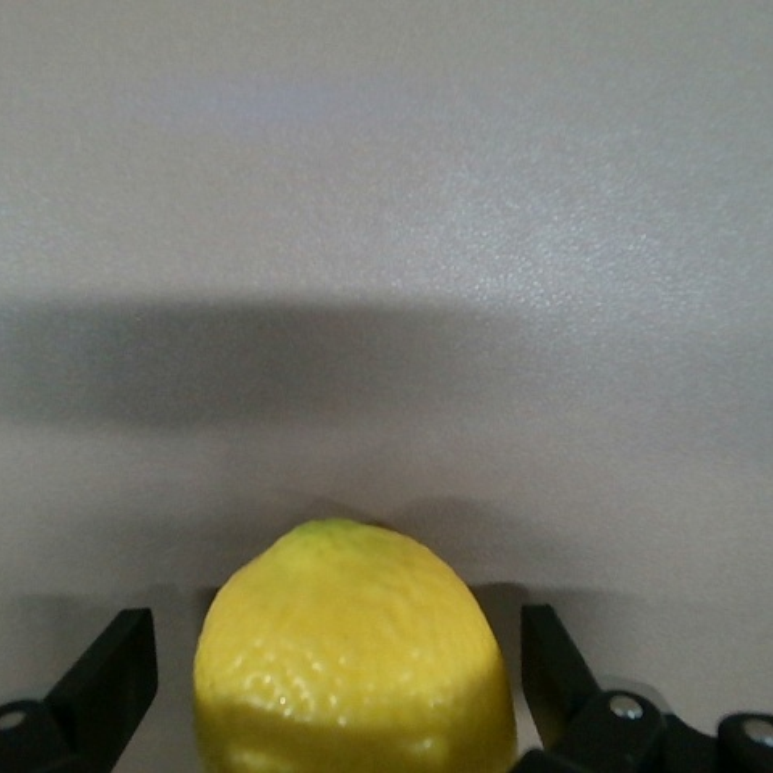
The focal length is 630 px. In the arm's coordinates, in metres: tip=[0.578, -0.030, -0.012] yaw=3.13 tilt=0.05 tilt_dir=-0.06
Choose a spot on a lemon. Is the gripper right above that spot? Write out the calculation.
Lemon: at (353, 661)
Going straight down, the gripper lands at: (339, 615)
Offset right in the image ≈ 0.009 m
Offset up in the image ≈ 0.018 m, after correcting for the viewing angle (in raw pixels, the point is below the landing spot)
Image right, in the arm's axes = (cos(yaw), sin(yaw)) = (cos(3.13), sin(3.13)) = (-1.000, 0.012)
Image up, in the arm's axes = (-sin(yaw), cos(yaw)) = (-0.012, -1.000)
Move = offset right * image right + offset up * image up = 0.009 * (-1.000, 0.012) + 0.018 * (-0.012, -1.000) = (-0.009, -0.018) m
Target = tip + move = (0.578, -0.030) + (-0.009, -0.018) = (0.569, -0.048) m
Distance to move = sqrt((-0.009)^2 + (-0.018)^2) = 0.02012 m
Lined up (within 0.02 m)? 0.02012 >= 0.02, so no
